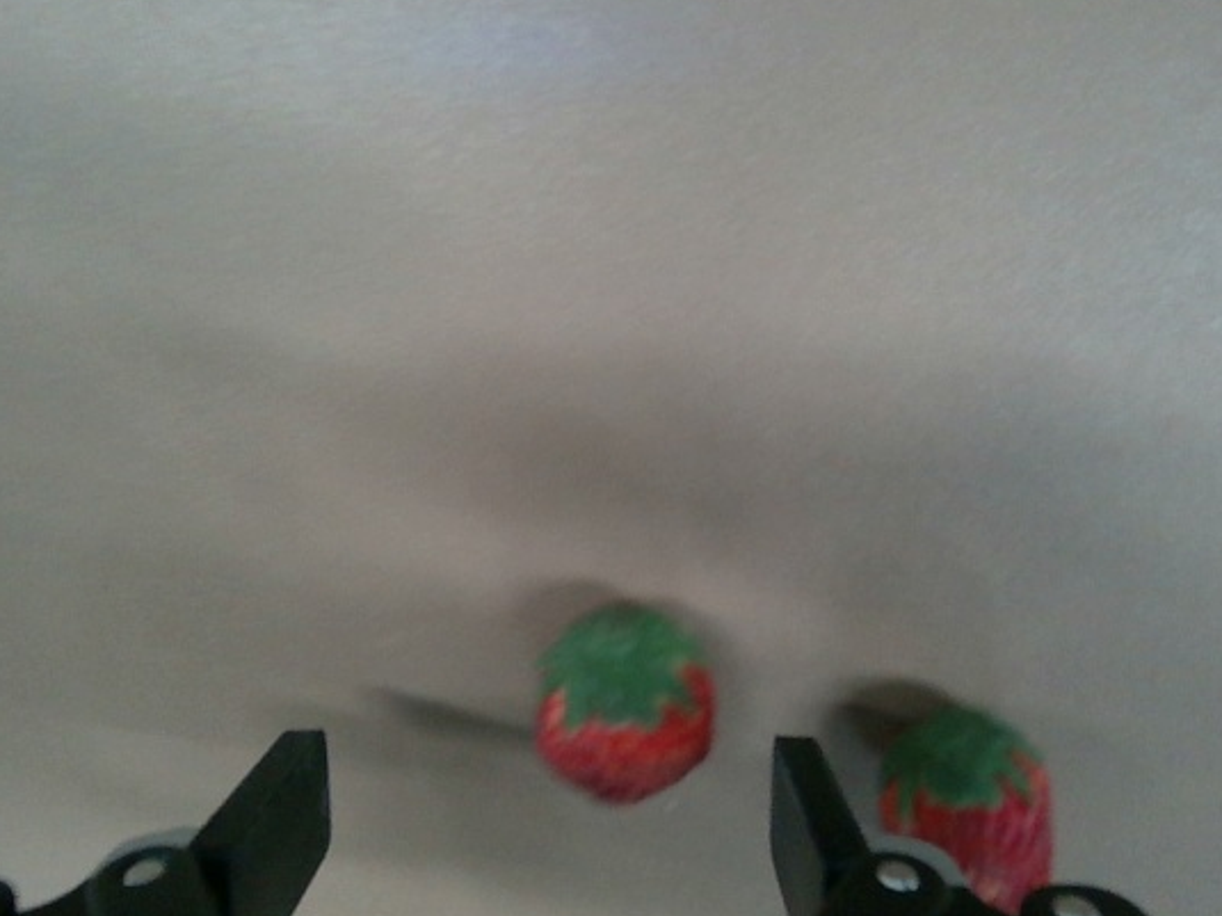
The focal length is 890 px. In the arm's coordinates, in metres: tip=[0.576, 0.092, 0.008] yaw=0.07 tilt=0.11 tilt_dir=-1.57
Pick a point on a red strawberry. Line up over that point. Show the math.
Red strawberry: pixel (626, 704)
Spot straight below the gripper: (560, 734)
Error right in the image ≈ 0.013 m
Error up in the image ≈ 0.021 m
Image right, in the arm's axes = (cos(yaw), sin(yaw)) = (cos(0.07), sin(0.07)) = (0.998, 0.070)
Image up, in the arm's axes = (-sin(yaw), cos(yaw)) = (-0.070, 0.998)
Move = error right × image right + error up × image up = 0.013 × (0.998, 0.070) + 0.021 × (-0.070, 0.998) = (0.012, 0.022) m
New position = tip + move = (0.576, 0.092) + (0.012, 0.022) = (0.588, 0.114) m
Distance to move = √(0.012² + 0.022²) = 0.025 m
Already lined up (within 0.02 m)? 0.025 ≥ 0.02, so no
